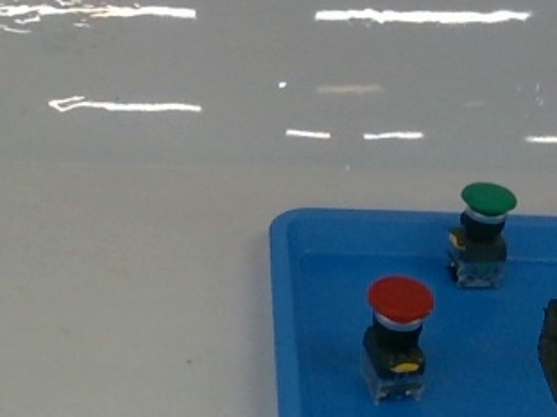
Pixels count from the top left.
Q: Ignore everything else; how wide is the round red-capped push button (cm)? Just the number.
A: 3.7
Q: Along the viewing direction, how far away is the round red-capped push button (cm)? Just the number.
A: 42.7
